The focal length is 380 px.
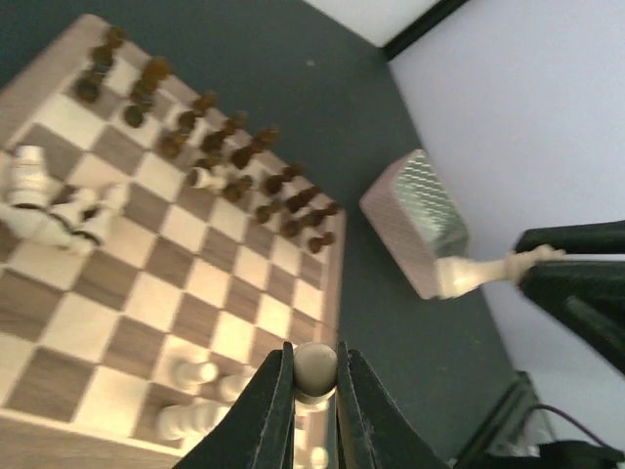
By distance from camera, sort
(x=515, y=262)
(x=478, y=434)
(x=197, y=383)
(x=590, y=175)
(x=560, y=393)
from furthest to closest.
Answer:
(x=560, y=393)
(x=590, y=175)
(x=478, y=434)
(x=197, y=383)
(x=515, y=262)

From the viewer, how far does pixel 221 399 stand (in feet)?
0.806

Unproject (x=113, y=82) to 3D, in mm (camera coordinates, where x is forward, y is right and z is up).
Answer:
(275, -145, 112)

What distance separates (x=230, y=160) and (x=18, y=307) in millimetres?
190

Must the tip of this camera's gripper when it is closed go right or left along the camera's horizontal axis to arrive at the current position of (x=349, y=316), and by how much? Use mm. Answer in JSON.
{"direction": "right", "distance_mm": 37}

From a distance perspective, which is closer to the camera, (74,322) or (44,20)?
(74,322)

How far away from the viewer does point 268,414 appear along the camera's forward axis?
6.0 cm

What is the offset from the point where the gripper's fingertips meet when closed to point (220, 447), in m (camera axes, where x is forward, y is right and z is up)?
(-0.044, -0.013, 0.004)

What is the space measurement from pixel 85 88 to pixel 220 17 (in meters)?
0.254

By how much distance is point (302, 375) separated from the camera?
0.294ft

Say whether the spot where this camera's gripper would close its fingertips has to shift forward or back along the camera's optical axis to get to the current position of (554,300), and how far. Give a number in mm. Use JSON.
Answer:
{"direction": "forward", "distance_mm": 46}

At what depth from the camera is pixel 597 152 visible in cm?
63.8

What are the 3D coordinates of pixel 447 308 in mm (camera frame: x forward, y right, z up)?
(588, 206, -109)

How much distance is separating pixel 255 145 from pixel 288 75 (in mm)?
235

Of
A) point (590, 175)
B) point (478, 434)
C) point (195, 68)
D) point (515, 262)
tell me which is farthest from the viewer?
point (590, 175)

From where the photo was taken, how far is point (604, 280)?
131 millimetres

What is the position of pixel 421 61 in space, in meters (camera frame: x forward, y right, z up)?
(0.834, 0.235, 0.386)

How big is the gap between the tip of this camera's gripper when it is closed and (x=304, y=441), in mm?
218

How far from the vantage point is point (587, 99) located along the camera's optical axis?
0.644 meters

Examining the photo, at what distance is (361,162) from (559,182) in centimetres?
38.4

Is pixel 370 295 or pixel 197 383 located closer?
pixel 197 383

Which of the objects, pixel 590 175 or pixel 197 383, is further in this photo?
pixel 590 175

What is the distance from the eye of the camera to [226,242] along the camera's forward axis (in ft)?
0.966

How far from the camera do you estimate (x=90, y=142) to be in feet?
0.804

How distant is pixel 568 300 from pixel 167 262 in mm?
222

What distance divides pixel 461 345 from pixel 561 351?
252 mm

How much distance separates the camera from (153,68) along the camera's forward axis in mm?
265
